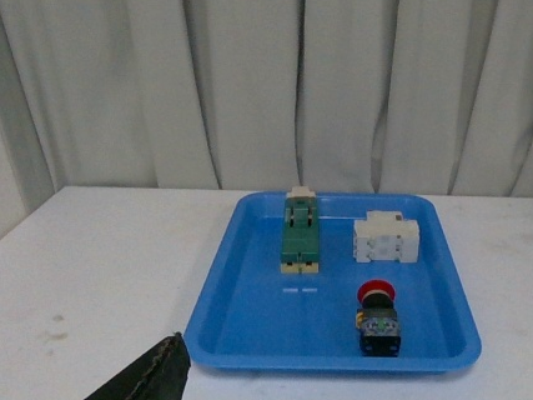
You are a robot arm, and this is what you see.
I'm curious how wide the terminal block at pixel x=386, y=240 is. Approximately 3.0 inches.
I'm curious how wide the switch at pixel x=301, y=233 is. Approximately 1.7 inches.
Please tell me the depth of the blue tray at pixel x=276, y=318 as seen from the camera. Approximately 20.0 inches.
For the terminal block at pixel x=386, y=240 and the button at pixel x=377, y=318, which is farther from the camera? The terminal block.
